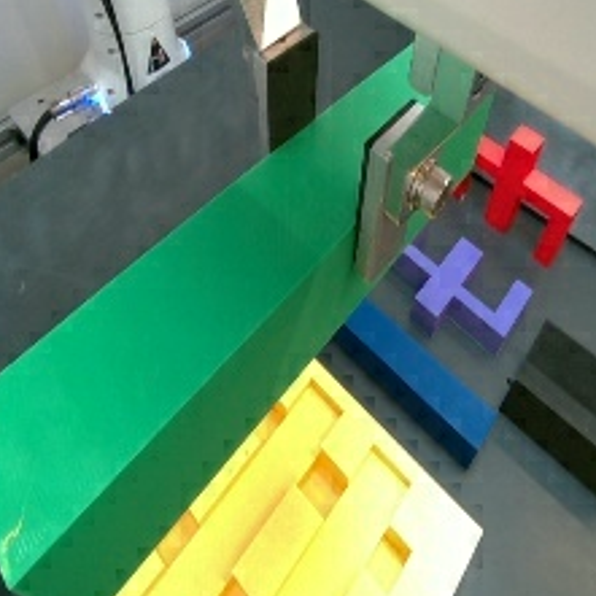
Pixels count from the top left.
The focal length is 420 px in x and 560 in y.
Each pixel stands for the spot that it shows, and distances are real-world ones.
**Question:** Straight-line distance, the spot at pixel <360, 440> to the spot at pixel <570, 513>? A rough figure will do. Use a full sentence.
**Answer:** The vector from the spot at pixel <360, 440> to the spot at pixel <570, 513> has a length of 0.21 meters.

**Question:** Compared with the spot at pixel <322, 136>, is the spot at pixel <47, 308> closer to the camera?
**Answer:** nope

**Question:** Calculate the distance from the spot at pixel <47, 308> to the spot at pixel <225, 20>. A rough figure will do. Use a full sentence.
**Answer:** The real-world distance between the spot at pixel <47, 308> and the spot at pixel <225, 20> is approximately 0.76 meters.

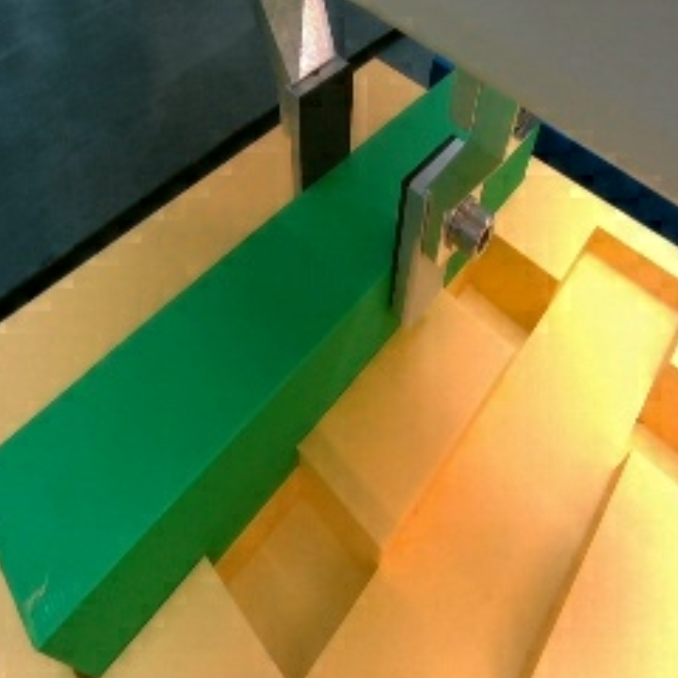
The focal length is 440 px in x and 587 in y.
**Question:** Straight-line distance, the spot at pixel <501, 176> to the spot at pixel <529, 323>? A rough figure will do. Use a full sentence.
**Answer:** The vector from the spot at pixel <501, 176> to the spot at pixel <529, 323> has a length of 0.05 meters.

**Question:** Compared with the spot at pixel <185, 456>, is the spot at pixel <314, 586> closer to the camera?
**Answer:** nope

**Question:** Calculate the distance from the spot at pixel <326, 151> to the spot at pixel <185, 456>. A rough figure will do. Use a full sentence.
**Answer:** The real-world distance between the spot at pixel <326, 151> and the spot at pixel <185, 456> is approximately 0.09 meters.

